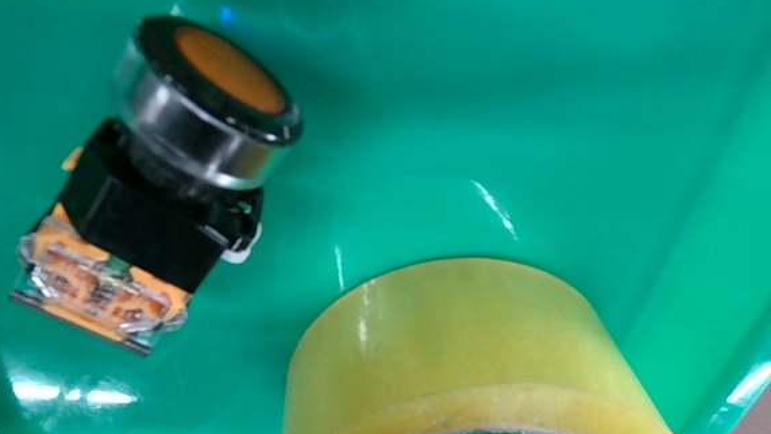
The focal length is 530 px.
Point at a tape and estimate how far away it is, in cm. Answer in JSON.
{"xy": [463, 384], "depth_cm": 11.4}
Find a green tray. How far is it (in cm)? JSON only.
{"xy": [562, 118], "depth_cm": 12.4}
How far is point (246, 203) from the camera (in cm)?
11.7
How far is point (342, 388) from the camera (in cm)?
12.8
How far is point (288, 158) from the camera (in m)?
0.126
